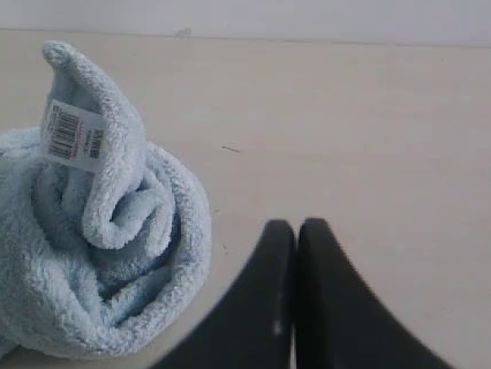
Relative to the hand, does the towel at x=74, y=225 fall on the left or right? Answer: Left
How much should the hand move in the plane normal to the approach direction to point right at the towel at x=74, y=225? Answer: Left: 10.6 cm, then down: 7.4 cm
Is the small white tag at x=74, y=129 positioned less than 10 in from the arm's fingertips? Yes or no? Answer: Yes
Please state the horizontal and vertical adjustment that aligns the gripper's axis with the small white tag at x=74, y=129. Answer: Left: 9.5 cm, then down: 2.1 cm
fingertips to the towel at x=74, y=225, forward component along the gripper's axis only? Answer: 13.6 cm
